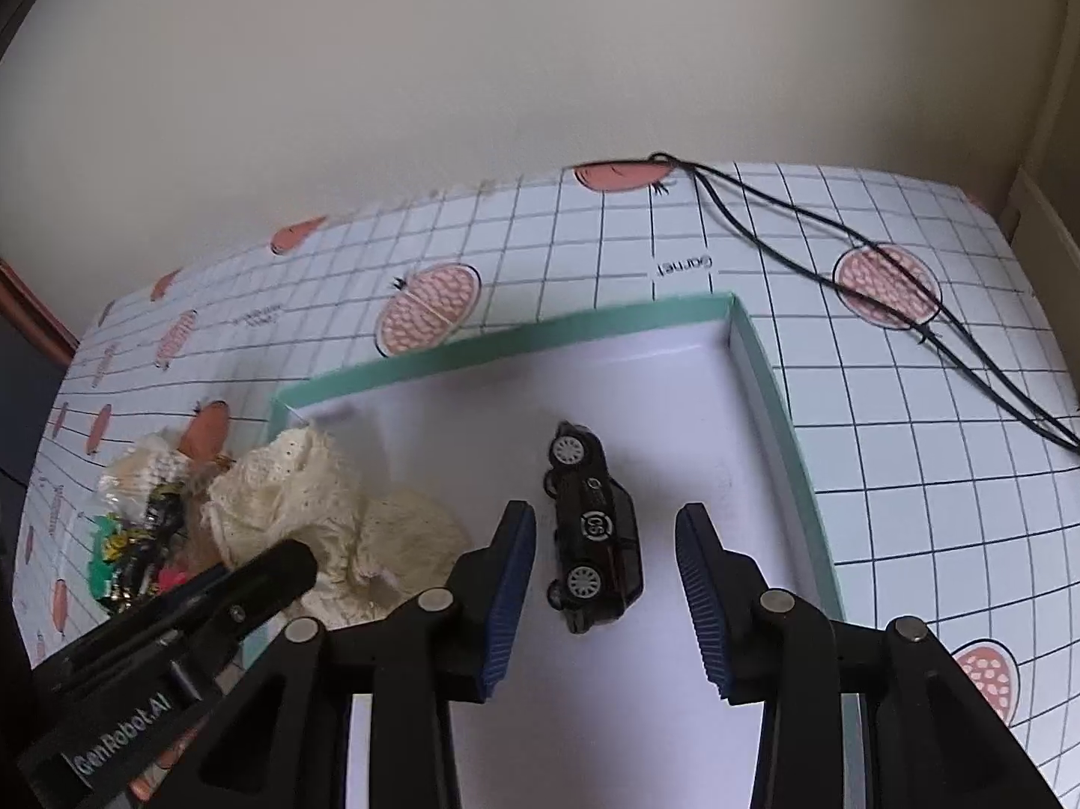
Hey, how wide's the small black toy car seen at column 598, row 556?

approx. 2.4 centimetres

